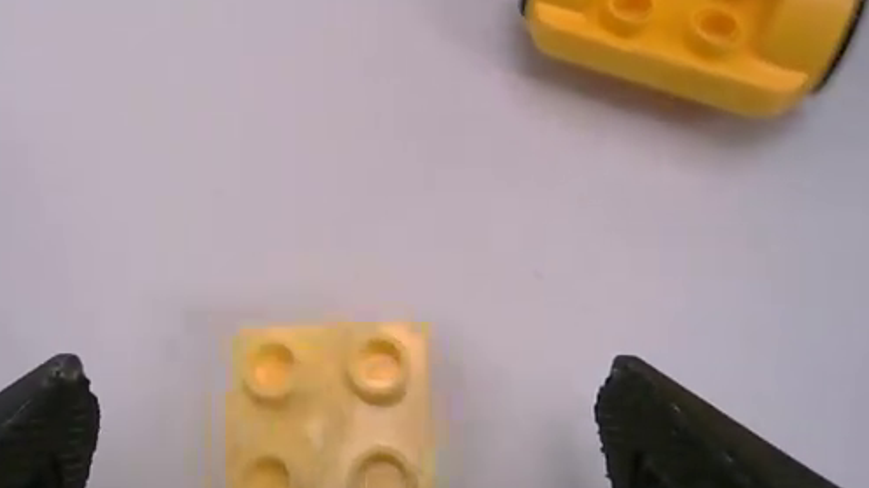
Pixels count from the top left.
camera range to the small yellow block at pixel [333, 441] (mm) = 90
planar fingertip move to the small yellow block at pixel [333, 441] (mm) = left by 1 / down by 2
